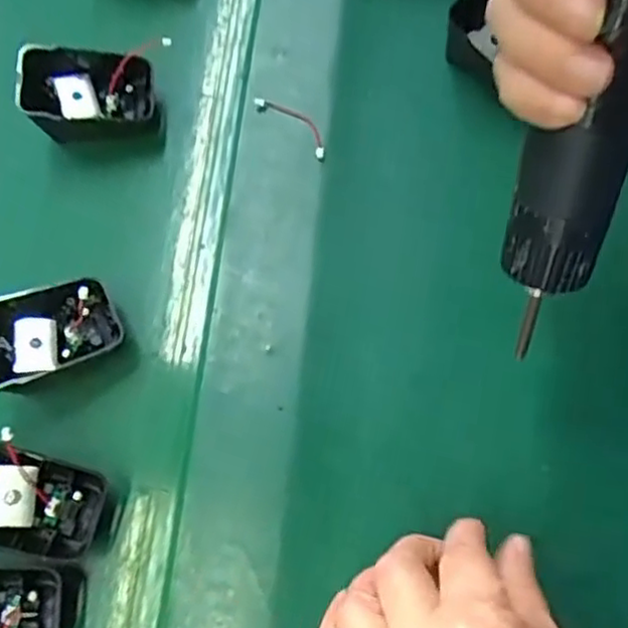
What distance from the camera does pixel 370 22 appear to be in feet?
1.349

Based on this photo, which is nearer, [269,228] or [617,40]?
[617,40]

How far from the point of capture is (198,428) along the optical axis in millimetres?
352

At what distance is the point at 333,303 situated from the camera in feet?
1.200

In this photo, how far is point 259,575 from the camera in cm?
32.6

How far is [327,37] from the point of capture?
0.408m

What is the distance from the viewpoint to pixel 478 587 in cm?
24.1

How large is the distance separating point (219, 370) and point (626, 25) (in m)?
0.242

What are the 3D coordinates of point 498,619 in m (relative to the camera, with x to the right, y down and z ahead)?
(0.062, 0.102, 0.230)

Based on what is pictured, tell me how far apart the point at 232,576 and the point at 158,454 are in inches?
2.78

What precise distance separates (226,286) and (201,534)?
12.7 centimetres

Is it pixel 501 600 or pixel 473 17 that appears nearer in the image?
pixel 501 600

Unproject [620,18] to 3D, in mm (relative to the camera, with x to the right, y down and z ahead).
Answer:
(85, -82, 192)

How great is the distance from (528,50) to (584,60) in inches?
0.70

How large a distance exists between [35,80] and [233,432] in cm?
21.5

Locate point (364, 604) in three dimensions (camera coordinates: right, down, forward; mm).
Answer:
(19, 108, 258)

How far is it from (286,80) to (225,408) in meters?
0.191

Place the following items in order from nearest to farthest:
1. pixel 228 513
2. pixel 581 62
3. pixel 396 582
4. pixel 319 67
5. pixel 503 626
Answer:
pixel 581 62
pixel 503 626
pixel 396 582
pixel 228 513
pixel 319 67

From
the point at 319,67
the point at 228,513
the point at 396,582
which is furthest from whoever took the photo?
the point at 319,67

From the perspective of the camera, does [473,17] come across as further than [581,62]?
Yes

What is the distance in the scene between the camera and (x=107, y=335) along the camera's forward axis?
36.5 cm

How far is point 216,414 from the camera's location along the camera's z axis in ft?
1.160

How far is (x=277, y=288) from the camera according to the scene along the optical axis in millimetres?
367
